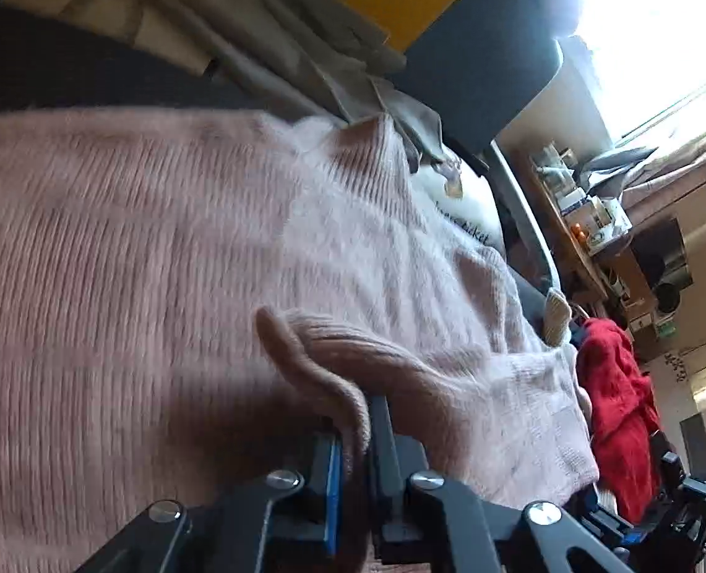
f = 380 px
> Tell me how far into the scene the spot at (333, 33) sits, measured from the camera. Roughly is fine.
21 in.
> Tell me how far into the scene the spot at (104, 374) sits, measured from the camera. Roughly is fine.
3 in.
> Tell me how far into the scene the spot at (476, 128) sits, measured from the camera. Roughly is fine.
34 in.
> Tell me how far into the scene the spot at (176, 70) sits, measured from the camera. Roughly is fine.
8 in.
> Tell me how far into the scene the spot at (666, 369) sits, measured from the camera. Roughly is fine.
85 in.
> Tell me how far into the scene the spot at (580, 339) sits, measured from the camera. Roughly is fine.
19 in.
